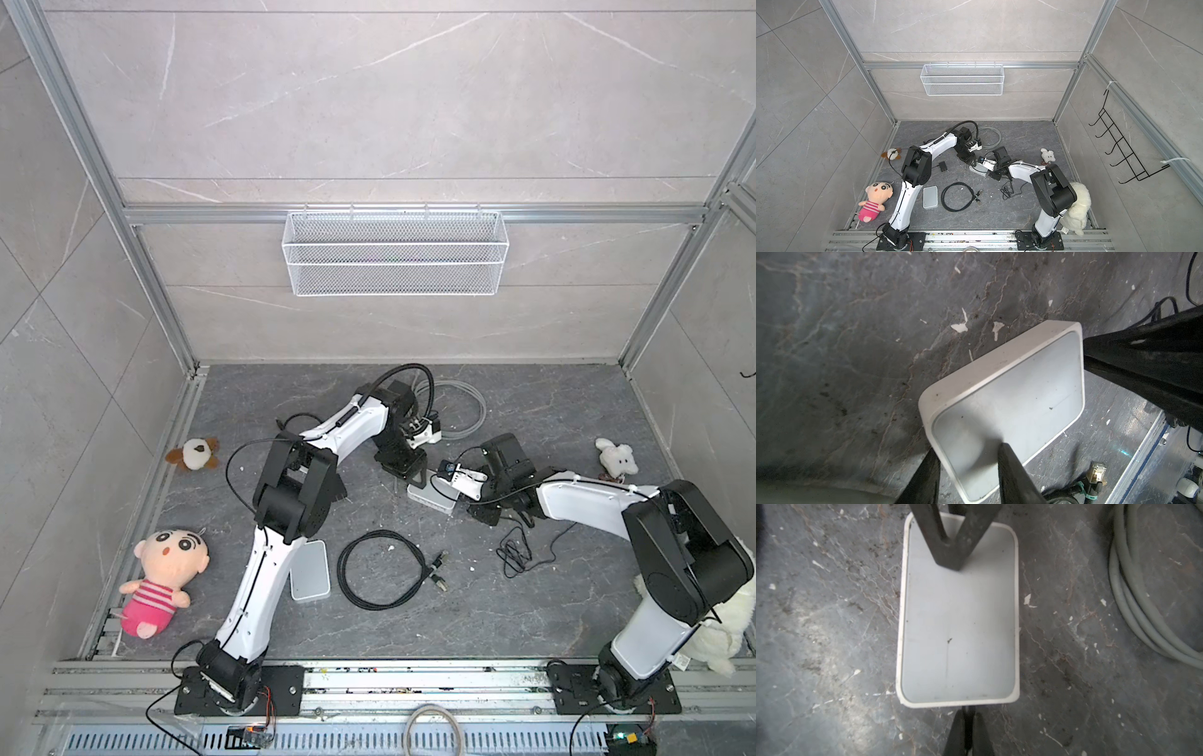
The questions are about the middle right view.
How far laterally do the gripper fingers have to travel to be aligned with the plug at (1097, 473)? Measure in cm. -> Looks like 13.5 centimeters right.
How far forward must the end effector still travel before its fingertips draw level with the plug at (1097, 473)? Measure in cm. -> Approx. 4.2 centimeters.
